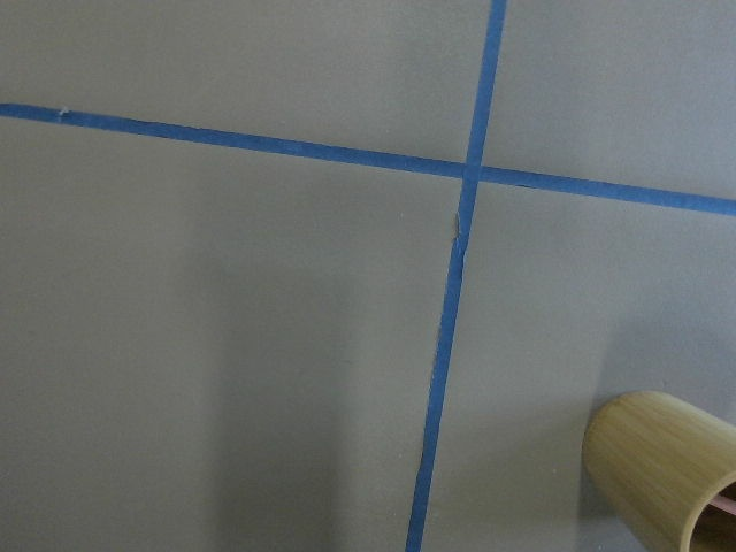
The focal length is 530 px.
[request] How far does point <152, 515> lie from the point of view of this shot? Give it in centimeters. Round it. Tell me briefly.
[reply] The depth is 37 centimetres.
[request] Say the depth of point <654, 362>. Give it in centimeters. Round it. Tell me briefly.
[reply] About 35 centimetres.
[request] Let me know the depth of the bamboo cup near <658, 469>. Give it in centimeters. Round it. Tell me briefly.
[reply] Maybe 27 centimetres.
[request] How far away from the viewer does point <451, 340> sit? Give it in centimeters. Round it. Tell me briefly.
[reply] The camera is 36 centimetres from point <451, 340>.
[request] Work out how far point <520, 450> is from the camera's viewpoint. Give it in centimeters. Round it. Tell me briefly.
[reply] Somewhere near 36 centimetres.
